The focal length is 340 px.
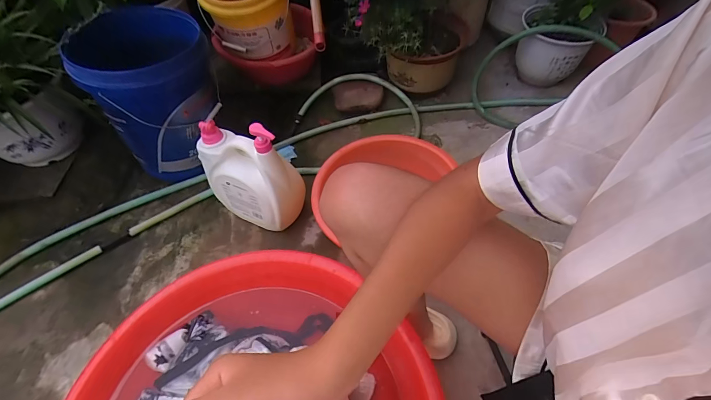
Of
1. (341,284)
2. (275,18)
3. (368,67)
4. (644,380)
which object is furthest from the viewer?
(368,67)

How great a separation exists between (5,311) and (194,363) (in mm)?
559

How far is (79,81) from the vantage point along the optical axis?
0.77 metres

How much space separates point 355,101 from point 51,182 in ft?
3.08

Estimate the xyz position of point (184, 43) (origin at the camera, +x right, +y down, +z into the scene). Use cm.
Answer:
(-47.0, -43.1, 93.3)

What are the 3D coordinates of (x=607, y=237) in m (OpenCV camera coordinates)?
(0.189, 0.028, 0.255)

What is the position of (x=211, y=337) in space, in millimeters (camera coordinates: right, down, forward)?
(-272, 259, 642)

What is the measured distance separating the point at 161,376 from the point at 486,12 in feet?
4.42

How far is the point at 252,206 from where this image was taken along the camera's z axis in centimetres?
84.3

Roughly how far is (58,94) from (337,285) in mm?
932

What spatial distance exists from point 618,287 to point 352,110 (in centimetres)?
97.9

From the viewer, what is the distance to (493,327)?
0.42 metres

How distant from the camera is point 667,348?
0.809 feet

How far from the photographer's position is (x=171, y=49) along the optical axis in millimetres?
952

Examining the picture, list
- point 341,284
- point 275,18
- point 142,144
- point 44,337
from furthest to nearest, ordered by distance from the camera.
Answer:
1. point 275,18
2. point 142,144
3. point 44,337
4. point 341,284

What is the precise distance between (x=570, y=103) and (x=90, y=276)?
1048 mm

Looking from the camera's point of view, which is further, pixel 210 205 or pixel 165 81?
pixel 210 205

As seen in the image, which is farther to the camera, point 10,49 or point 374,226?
point 10,49

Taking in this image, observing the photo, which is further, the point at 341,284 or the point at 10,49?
the point at 10,49

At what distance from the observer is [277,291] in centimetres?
69.8

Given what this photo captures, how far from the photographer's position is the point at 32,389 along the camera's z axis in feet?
2.32

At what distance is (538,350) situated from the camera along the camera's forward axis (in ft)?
1.37

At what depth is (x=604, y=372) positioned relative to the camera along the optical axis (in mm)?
294
